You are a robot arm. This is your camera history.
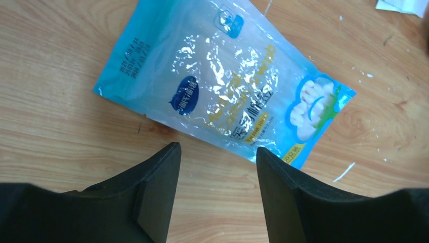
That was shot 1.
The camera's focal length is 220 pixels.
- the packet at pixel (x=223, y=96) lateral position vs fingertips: right by 3 mm
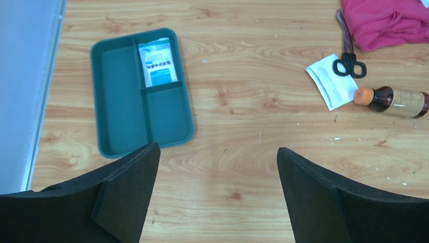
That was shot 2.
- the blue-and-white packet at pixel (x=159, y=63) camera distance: 403 mm
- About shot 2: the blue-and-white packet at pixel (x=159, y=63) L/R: left
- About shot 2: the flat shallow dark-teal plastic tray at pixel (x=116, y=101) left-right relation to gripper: left
